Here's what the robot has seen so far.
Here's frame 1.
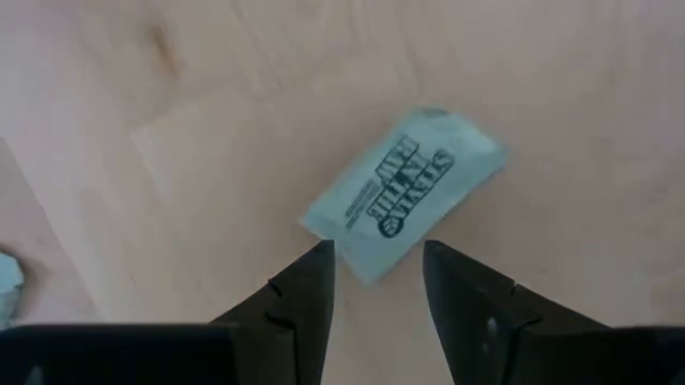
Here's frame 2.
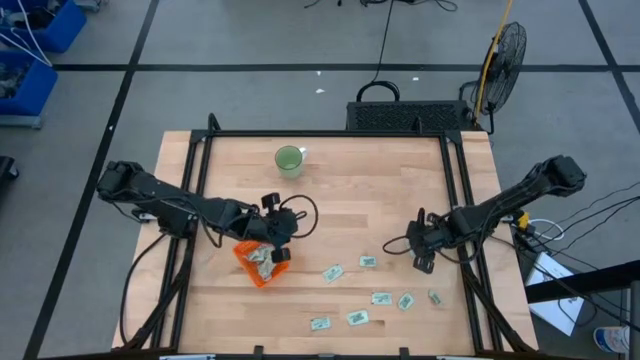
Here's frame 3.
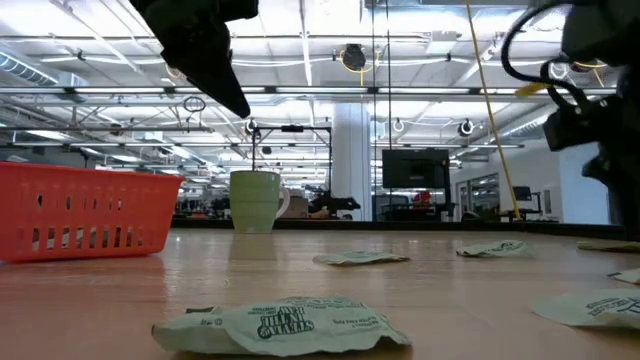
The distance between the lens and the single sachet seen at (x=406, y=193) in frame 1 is twelve centimetres.
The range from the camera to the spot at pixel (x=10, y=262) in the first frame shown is fourteen centimetres.
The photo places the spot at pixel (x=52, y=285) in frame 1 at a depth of fourteen centimetres.
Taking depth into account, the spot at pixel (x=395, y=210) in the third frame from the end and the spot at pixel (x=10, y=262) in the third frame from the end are sixteen centimetres apart.
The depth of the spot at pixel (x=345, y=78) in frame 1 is eleven centimetres.
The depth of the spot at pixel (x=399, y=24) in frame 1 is eleven centimetres.
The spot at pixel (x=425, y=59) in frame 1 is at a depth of eleven centimetres.
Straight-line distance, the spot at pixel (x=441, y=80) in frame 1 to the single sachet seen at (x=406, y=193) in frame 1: four centimetres.
